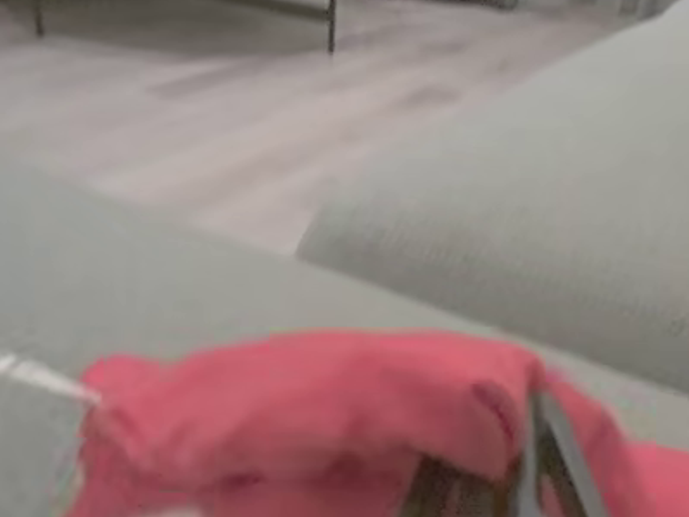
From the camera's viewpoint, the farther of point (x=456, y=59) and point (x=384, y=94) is point (x=456, y=59).
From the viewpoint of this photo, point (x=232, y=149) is 168 cm away.
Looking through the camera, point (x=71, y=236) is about 47 cm away.
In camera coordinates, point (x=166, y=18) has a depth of 261 cm.
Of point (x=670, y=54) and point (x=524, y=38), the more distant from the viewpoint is point (x=524, y=38).
